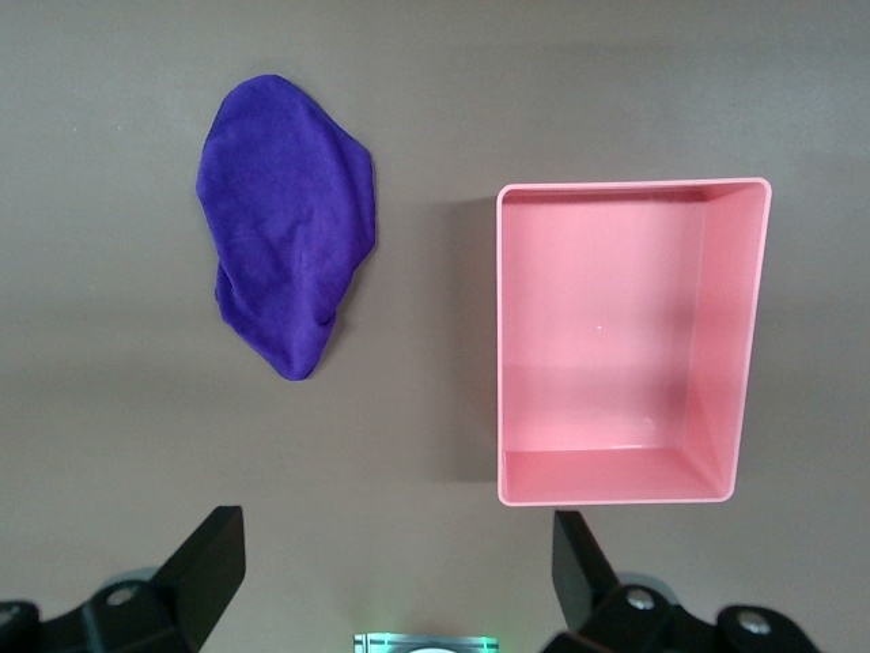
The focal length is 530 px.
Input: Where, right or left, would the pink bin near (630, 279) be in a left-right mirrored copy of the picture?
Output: left
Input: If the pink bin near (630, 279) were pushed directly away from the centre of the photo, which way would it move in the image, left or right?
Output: right
